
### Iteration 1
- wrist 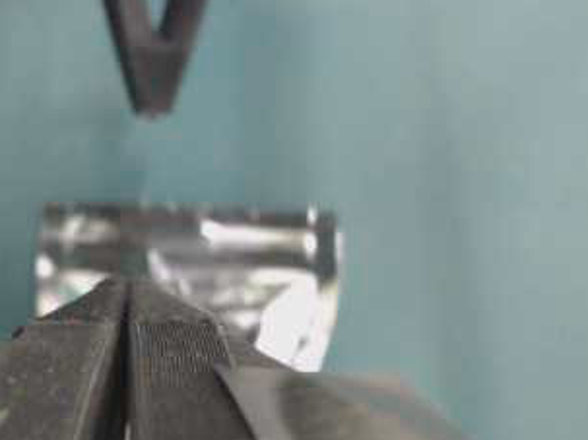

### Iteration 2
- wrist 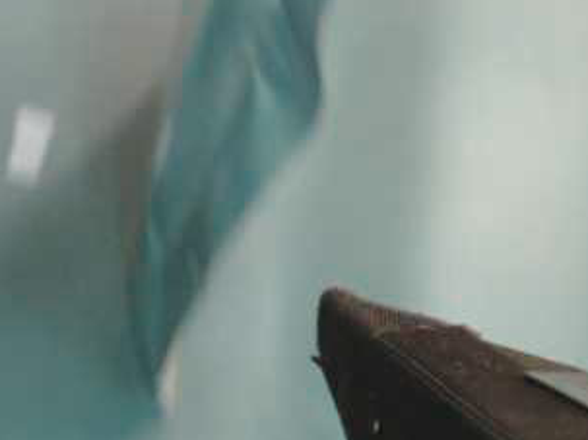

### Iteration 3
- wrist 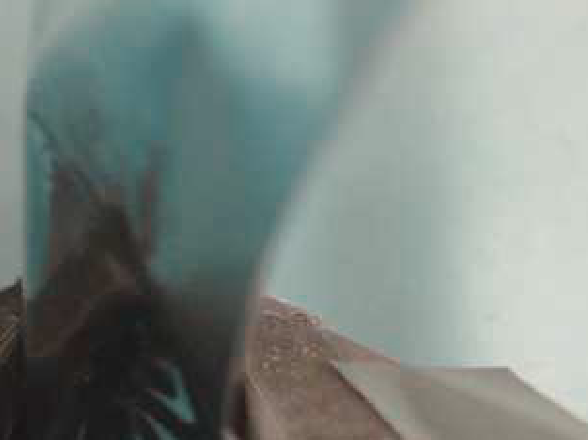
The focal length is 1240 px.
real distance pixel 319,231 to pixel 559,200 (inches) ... 1.3
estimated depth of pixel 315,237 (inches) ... 6.8
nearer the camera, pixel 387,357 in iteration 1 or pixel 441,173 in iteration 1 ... pixel 387,357 in iteration 1
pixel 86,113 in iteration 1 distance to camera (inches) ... 20.0
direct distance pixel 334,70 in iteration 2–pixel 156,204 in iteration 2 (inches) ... 2.4
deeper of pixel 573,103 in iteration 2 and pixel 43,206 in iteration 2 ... pixel 573,103 in iteration 2
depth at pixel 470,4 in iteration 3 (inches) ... 7.6
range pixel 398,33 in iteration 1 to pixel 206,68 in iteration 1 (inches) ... 3.7
